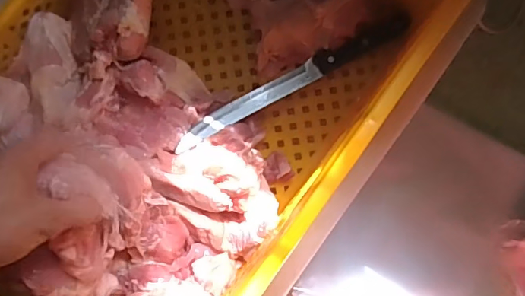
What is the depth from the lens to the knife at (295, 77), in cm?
53.5
